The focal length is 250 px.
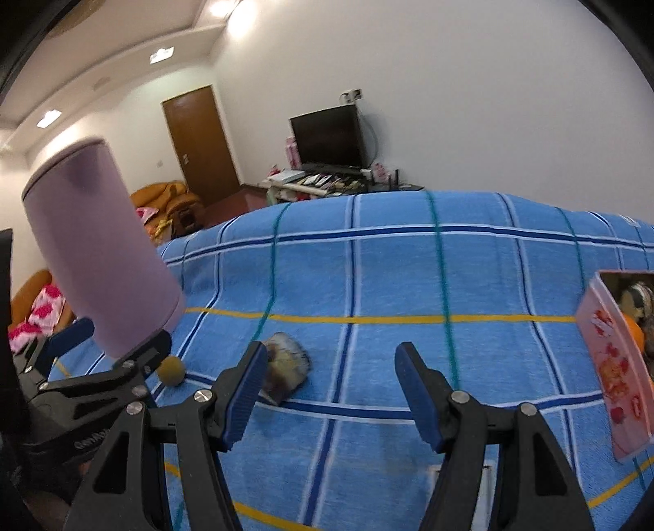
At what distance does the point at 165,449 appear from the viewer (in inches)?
4.82

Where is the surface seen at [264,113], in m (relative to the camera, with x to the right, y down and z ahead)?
(-0.742, -1.903, 2.309)

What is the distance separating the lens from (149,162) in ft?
9.36

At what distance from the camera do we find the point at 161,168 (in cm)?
302.8

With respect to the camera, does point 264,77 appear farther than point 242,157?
No

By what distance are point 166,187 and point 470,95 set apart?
372.1 cm

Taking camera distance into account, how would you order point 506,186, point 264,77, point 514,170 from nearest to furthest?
point 514,170, point 506,186, point 264,77

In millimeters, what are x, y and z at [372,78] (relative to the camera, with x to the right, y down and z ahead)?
(259, -1255, 1158)

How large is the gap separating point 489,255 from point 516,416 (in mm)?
161

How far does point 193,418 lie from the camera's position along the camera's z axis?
0.06 m

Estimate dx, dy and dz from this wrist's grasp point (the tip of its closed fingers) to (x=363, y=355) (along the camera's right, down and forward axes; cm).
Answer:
(2.3, 1.6, 4.3)

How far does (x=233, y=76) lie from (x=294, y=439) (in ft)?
12.72

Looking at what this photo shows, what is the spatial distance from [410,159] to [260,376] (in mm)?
1537

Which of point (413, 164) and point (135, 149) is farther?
point (135, 149)

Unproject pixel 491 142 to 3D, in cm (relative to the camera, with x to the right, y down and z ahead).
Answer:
(76.9, -66.3, 87.6)

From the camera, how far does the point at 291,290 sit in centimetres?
23.3

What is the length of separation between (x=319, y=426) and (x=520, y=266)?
8.05 inches

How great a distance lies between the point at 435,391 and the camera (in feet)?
0.26

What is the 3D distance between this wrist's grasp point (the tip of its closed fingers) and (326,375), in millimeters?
46

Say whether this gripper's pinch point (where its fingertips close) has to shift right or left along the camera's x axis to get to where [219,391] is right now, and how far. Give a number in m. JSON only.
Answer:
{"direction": "left", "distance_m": 0.042}

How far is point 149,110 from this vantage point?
2.46 metres

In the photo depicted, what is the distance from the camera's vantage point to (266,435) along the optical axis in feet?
0.44

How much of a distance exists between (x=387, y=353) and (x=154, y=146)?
4.42 m

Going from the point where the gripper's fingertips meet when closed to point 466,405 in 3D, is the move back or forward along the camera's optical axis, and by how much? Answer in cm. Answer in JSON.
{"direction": "back", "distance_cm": 6.2}

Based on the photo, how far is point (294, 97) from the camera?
5.871ft

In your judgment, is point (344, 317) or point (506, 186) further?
point (506, 186)

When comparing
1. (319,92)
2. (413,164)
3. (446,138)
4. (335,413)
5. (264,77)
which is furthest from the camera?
(264,77)
